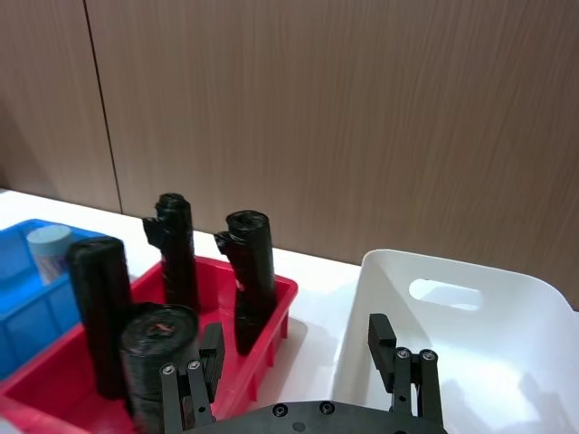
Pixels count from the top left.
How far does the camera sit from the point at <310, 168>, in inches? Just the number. 21.6
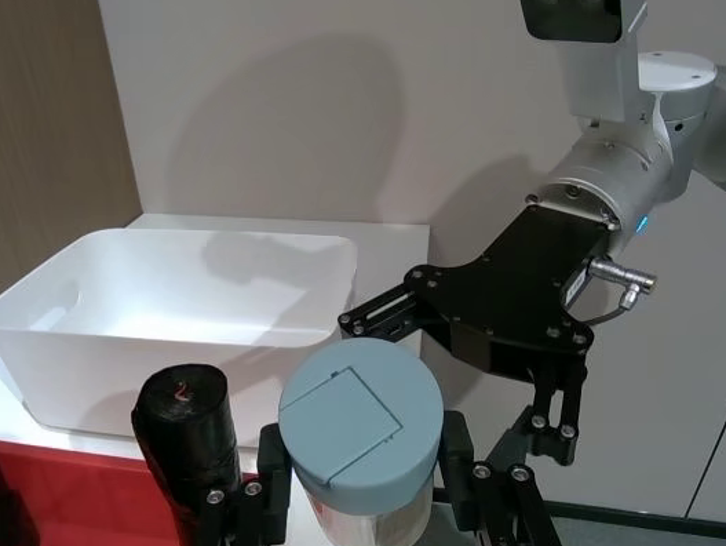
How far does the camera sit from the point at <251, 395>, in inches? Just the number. 16.5
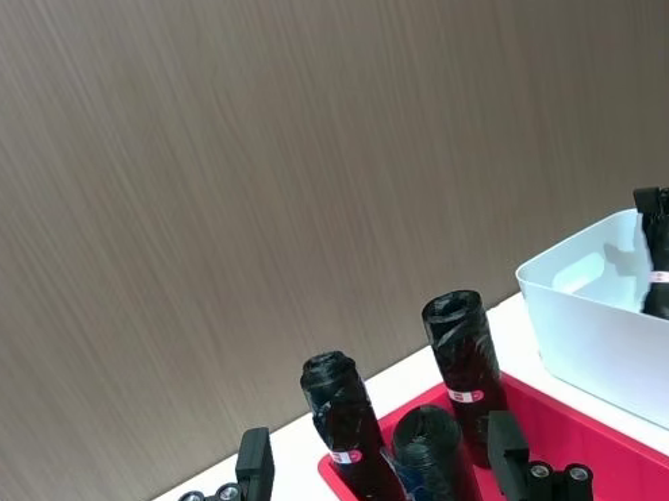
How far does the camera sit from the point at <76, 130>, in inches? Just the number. 18.8
